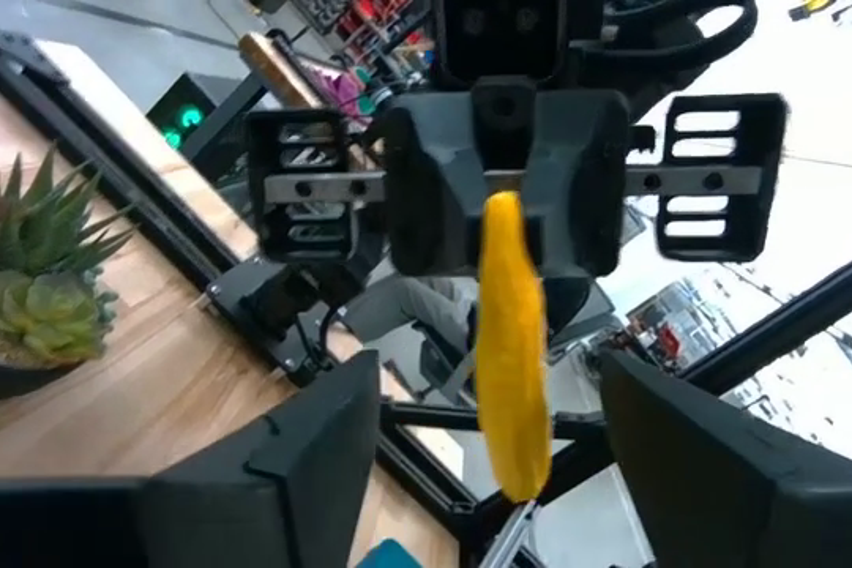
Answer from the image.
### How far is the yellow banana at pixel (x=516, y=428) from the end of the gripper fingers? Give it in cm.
About 1.1 centimeters.

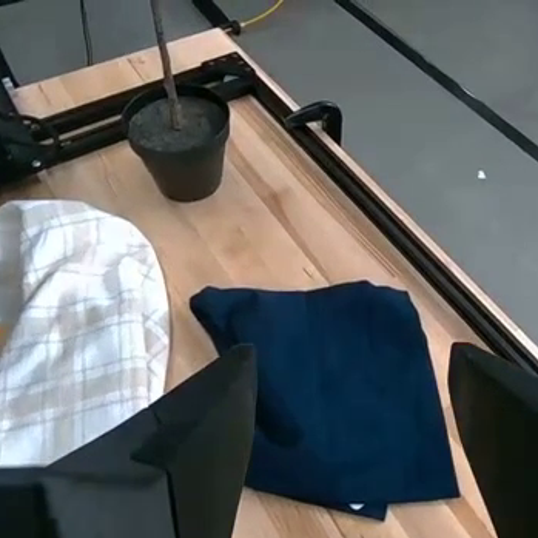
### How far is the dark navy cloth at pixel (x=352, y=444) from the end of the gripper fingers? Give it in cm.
About 36.0 centimeters.

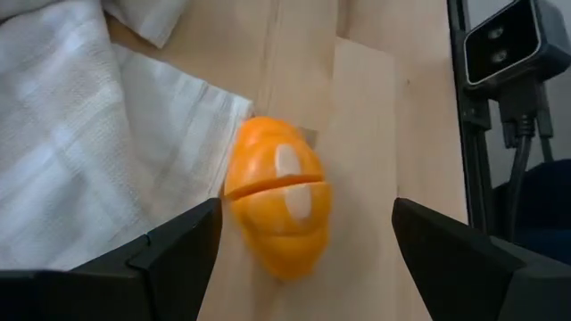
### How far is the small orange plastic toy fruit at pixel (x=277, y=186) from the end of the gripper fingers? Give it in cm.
About 1.7 centimeters.

